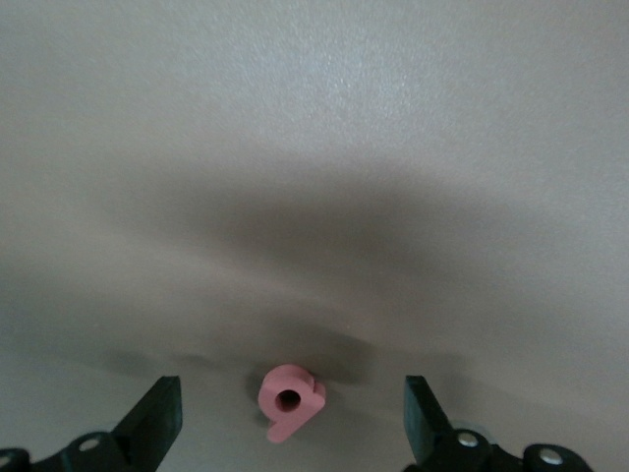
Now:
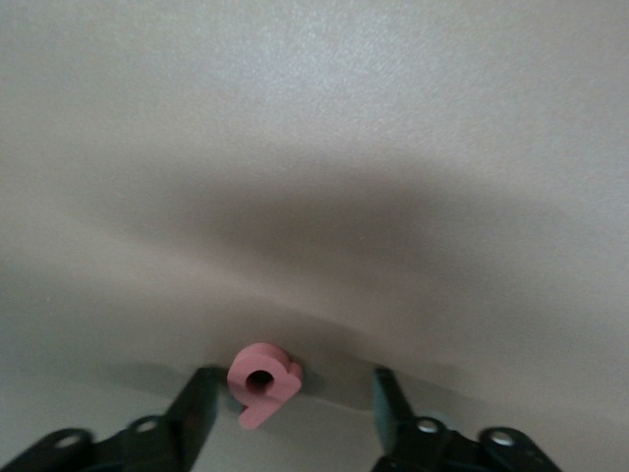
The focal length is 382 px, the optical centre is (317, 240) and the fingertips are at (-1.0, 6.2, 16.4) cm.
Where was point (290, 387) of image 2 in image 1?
[315, 405]
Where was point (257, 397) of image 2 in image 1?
[284, 414]
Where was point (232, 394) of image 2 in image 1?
[262, 411]
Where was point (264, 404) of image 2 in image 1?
[291, 420]
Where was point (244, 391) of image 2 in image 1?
[273, 408]
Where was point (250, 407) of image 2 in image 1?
[278, 423]
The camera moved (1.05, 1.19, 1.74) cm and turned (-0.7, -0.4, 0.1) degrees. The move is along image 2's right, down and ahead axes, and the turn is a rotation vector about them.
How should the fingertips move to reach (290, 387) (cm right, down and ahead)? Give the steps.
Same point in image 1: (315, 405)
Lens distortion: small
With the camera's turn undone = (315, 405) rotated by (0.7, 0.4, -0.1) degrees = (318, 399)
Shift in x = 318 - 290 = 28 px
Pixels from centre = 318 - 317 = 1 px
Depth = (focal length × move right - pixels from centre × move ahead) / shift = (382 × 1.05 - 1 × 1.74) / 28 = (401.1 - 1.74) / 28 = 399.36 / 28 = 14.3 cm
Right of the camera = (x - centre x) × depth / focal length = (290 - 317) × 14.3 / 382 = -1.0 cm
Down from the camera = (y - centre y) × depth / focal length = (387 - 240) × 14.3 / 382 = 5.5 cm
From the fingertips = (right, down, depth) - fingertips = (-1.0, 5.5, 14.3) - (-1.0, 6.2, 16.4) = (0.0, -0.7, -2.1) cm
Would closing now pinch that exact spot? yes
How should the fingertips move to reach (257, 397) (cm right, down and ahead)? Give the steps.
Same point in image 1: (284, 414)
Lens distortion: small
With the camera's turn undone = (284, 414) rotated by (0.7, 0.4, -0.1) degrees = (287, 408)
Shift in x = 287 - 257 = 30 px
Pixels from centre = 287 - 317 = -30 px
Depth = (focal length × move right - pixels from centre × move ahead) / shift = (382 × 1.05 - (-30) × 1.74) / 30 = (401.1 - (-52.2)) / 30 = 453.3 / 30 = 15.1 cm
Right of the camera = (x - centre x) × depth / focal length = (257 - 317) × 15.1 / 382 = -2.4 cm
Down from the camera = (y - centre y) × depth / focal length = (397 - 240) × 15.1 / 382 = 6.2 cm
From the fingertips = (right, down, depth) - fingertips = (-2.4, 6.2, 15.1) - (-1.0, 6.2, 16.4) = (-1.4, 0.0, -1.3) cm
Would closing now pinch that exact spot? yes
